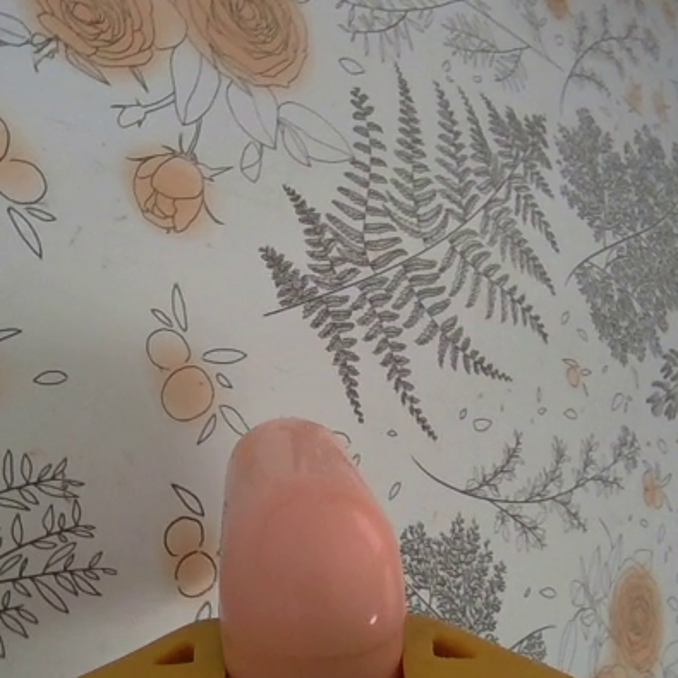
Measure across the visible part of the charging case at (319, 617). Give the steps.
Real size ≈ 2.1 cm
Opposite edges: (220, 617), (404, 617)
Apparent size = 404 - 220 = 184 px
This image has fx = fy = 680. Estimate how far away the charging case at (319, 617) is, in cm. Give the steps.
Distance from the camera = focal length * real size / apparent size = 680 * 2.1 / 184 = 7.8 cm
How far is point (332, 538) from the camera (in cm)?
7.3
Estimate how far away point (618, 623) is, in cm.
23.8
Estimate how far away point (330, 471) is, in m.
0.084
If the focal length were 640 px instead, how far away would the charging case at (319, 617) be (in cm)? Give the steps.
Distance from the camera = focal length * real size / apparent size = 640 * 2.1 / 184 = 7.3 cm
